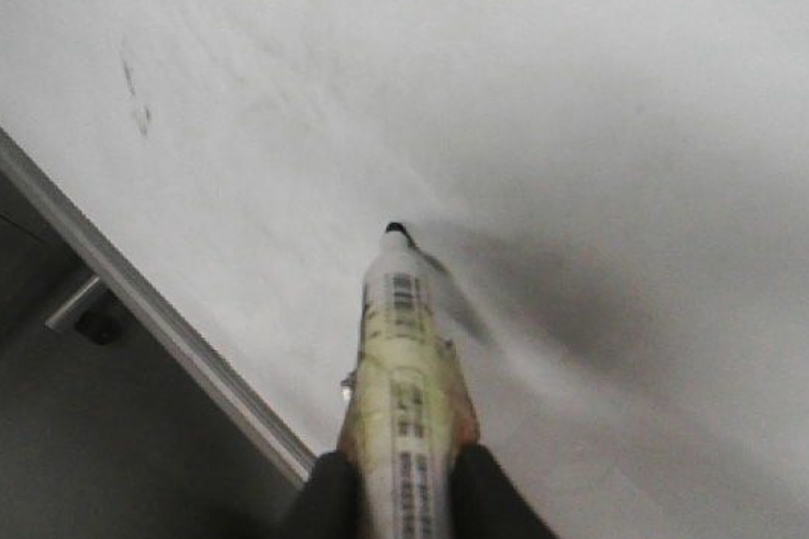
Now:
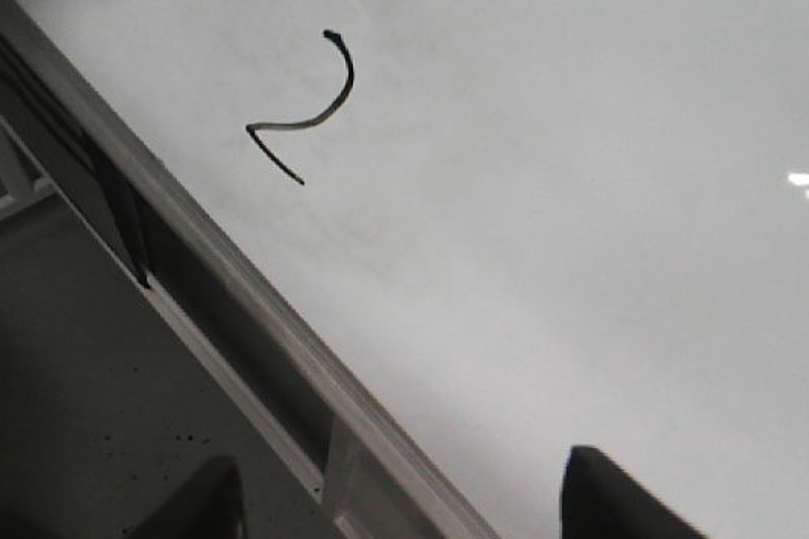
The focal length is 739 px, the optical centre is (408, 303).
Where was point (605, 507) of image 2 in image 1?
on the gripper
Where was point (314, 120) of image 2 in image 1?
hidden
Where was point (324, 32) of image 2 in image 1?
[382, 223]
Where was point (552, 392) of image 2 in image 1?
out of view
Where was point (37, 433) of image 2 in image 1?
[240, 437]
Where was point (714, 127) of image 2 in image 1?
out of view
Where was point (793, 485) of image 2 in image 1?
out of view
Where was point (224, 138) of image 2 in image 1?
[288, 346]
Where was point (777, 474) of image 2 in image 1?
out of view
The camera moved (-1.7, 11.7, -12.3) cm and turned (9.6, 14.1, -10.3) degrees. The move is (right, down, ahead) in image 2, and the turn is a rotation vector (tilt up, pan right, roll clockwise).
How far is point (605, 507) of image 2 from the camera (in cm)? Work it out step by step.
In image 1: it moves with the camera, so can't triangulate
Depth by eye ≈ 9.5 cm
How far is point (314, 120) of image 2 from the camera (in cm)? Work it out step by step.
In image 1: hidden, so can't triangulate
Depth by eye ≈ 31.7 cm
